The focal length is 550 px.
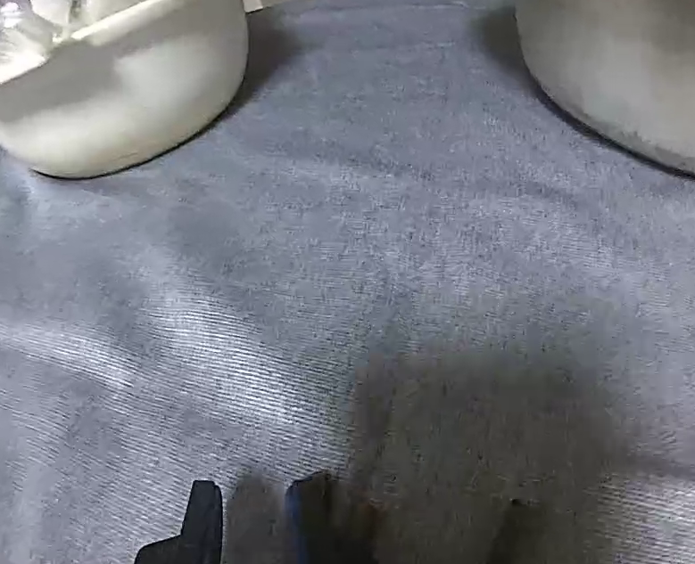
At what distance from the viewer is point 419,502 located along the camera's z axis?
0.125 metres

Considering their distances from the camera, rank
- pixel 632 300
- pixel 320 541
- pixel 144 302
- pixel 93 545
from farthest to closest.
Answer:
1. pixel 144 302
2. pixel 632 300
3. pixel 93 545
4. pixel 320 541

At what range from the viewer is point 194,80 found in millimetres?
246

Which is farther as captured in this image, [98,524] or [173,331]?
[173,331]

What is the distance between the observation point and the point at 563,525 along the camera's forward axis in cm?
11.5

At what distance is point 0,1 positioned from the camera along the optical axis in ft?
0.584

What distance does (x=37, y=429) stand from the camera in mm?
153

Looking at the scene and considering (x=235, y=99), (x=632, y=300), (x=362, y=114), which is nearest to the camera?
(x=632, y=300)

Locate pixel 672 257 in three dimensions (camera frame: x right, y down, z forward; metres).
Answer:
(0.115, -0.012, 0.169)

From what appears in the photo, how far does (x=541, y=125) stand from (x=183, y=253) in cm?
16.5

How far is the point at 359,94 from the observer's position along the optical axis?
0.269 metres

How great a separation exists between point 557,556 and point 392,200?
137mm

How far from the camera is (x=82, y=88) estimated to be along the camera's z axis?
0.212 metres

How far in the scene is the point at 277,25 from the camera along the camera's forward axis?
1.205 ft

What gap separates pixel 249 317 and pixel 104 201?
115 millimetres

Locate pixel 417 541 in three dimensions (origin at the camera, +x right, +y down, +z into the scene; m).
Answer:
(0.018, 0.060, 0.118)

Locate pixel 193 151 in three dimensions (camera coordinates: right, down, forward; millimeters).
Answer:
(-73, -65, 255)

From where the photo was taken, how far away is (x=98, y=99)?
0.721ft

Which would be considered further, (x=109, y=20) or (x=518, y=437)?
(x=109, y=20)

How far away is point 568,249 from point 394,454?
94mm

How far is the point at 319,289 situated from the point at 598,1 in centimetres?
15.5

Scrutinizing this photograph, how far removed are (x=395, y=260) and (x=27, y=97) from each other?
175mm

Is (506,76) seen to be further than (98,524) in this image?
Yes
